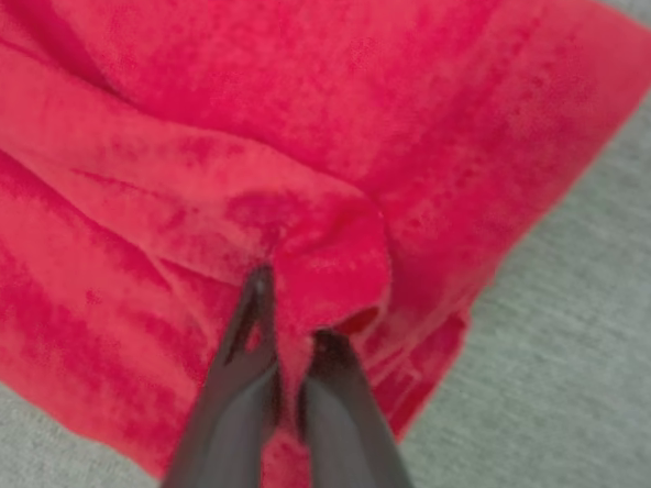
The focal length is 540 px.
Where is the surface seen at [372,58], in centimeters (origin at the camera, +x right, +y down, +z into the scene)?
(0.8, -3.3, 9.8)

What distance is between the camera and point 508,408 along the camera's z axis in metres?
0.111

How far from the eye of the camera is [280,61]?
0.100 m

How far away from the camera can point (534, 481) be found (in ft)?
0.373

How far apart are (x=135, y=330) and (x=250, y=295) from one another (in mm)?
34

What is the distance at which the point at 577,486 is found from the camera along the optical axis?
113mm

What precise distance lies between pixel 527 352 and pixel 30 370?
0.107 m

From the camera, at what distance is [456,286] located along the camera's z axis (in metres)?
0.101

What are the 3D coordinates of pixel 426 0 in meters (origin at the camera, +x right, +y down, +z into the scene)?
(0.017, -0.042, 0.095)

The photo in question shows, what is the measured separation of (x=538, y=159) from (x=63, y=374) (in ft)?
0.350

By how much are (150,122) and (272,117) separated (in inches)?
0.90

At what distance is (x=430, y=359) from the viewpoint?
0.106 metres

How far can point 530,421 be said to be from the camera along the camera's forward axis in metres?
0.111

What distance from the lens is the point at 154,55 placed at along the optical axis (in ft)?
0.333

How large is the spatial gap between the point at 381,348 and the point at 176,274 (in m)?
0.042

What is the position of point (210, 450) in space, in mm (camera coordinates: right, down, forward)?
(-14, 25, 64)

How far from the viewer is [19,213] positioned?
0.109 metres

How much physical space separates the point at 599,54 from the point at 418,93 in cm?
3.0
